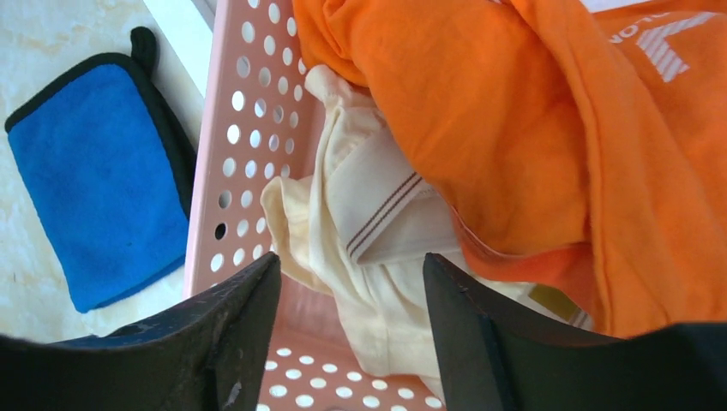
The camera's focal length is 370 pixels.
Pixel (363, 216) has a depth from the camera of 16.6 cm.
The real-world distance between the pink basket at pixel (231, 170) and pixel (363, 216) is approximately 6.3 cm.
The z-distance from the camera to pixel (626, 272) is 11.9 cm.
Comparing the pink basket at pixel (231, 170) and the orange clothes at pixel (514, 129), the smaller distance from the camera belongs to the orange clothes.
The underwear at pixel (369, 231) sits 16.7 cm from the camera.
The distance between the lens and pixel (256, 145) is 17.9 cm.
